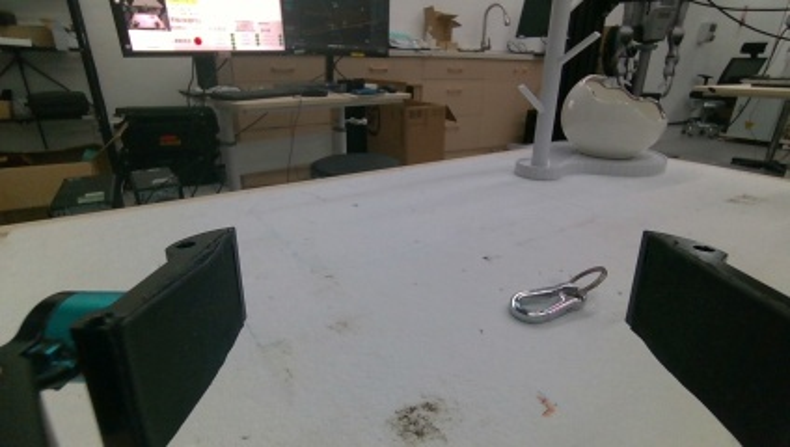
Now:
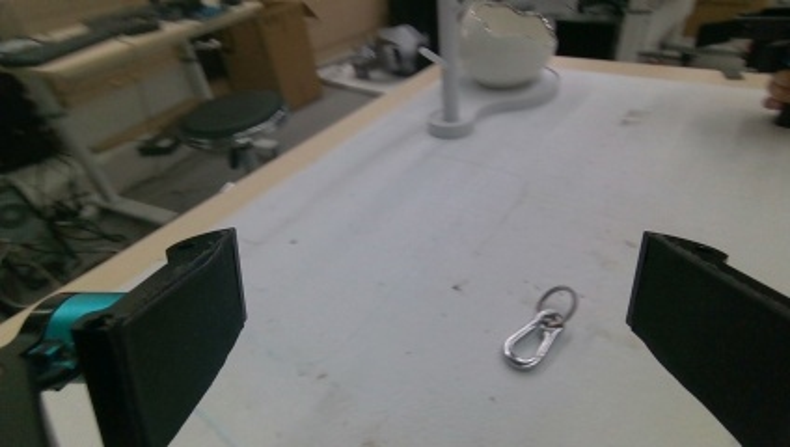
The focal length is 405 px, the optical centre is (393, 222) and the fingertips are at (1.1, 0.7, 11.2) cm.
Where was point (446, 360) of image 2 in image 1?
[449, 295]
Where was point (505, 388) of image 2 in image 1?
[499, 327]
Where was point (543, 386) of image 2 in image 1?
[540, 336]
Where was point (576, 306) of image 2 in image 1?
[601, 286]
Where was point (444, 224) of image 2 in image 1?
[497, 222]
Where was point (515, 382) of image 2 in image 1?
[511, 326]
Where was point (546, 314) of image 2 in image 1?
[568, 286]
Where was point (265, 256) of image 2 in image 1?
[327, 208]
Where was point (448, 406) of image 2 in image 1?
[433, 323]
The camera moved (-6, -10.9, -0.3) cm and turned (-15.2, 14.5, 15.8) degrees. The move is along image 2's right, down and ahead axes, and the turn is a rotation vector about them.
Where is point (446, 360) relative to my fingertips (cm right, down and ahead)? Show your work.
In image 1: (449, 295)
Lens distortion: small
Without the rotation = (449, 295) rotated by (15.2, -14.5, -15.8) degrees = (349, 184)
Shift in y = 184 - 360 = -176 px
Pixels from centre = 184 - 222 = -38 px
Depth = (focal length · move down - pixels from centre · move ahead) / shift = (405 · (-10.9) - (-38) · (-0.3)) / (-176) = (-4414.5 - 11.4) / (-176) = -4425.9 / (-176) = 25.1 cm
Right of the camera = (x - centre x) · depth / focal length = (446 - 393) · 25.1 / 405 = 3.3 cm
Down from the camera = (y - centre y) · depth / focal length = (360 - 222) · 25.1 / 405 = 8.6 cm
From the fingertips = (right, down, depth) - fingertips = (3.3, 8.6, 25.1) - (1.1, 0.7, 11.2) = (2.2, 7.9, 13.9) cm
Between the fingers? no
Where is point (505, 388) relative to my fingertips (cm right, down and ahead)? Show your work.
In image 1: (499, 327)
Lens distortion: small
Without the rotation = (499, 327) rotated by (15.2, -14.5, -15.8) degrees = (402, 199)
Shift in y = 199 - 388 = -189 px
Pixels from centre = 199 - 222 = -23 px
Depth = (focal length · move down - pixels from centre · move ahead) / shift = (405 · (-10.9) - (-23) · (-0.3)) / (-189) = (-4414.5 - 6.9) / (-189) = -4421.4 / (-189) = 23.4 cm
Right of the camera ≈ 6.6 cm
Down from the camera ≈ 9.7 cm
From the fingertips = (right, down, depth) - fingertips = (6.6, 9.7, 23.4) - (1.1, 0.7, 11.2) = (5.5, 9.0, 12.2) cm
Between the fingers? no
